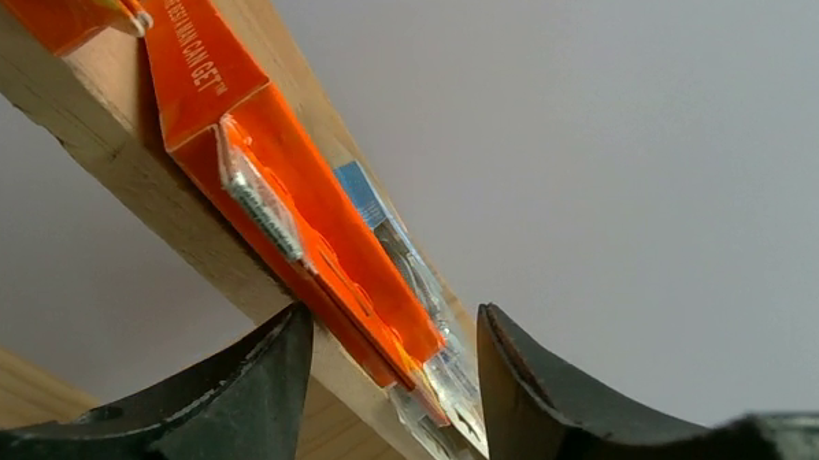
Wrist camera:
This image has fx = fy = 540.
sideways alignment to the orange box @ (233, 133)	left: 3.5 centimetres
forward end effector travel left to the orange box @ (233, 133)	1.3 centimetres
